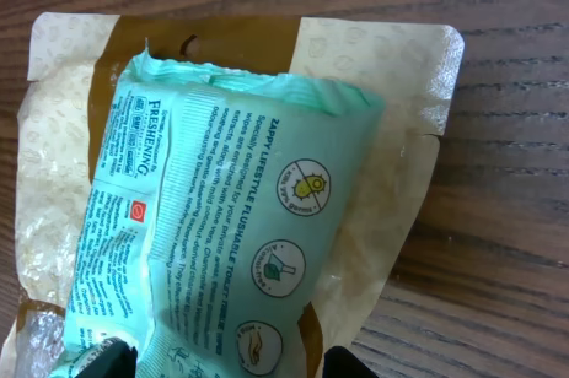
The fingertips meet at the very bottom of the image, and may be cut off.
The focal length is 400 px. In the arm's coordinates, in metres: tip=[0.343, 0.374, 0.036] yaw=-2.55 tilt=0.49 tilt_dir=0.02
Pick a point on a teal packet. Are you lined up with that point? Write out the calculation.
Teal packet: at (234, 145)
Where the gripper would land: (239, 365)
Offset right in the image ≈ -0.004 m
Offset up in the image ≈ 0.051 m
Image right, in the arm's axes = (cos(yaw), sin(yaw)) = (cos(-2.55), sin(-2.55)) = (-0.830, -0.558)
Image up, in the arm's axes = (-sin(yaw), cos(yaw)) = (0.558, -0.830)
Move = offset right × image right + offset up × image up = -0.004 × (-0.830, -0.558) + 0.051 × (0.558, -0.830) = (0.032, -0.040) m
Goal = tip + move = (0.343, 0.374) + (0.032, -0.040) = (0.375, 0.334) m
Length of the move = √(0.032² + (-0.040)²) = 0.051 m
Lined up (within 0.02 m)? 0.051 ≥ 0.02, so no
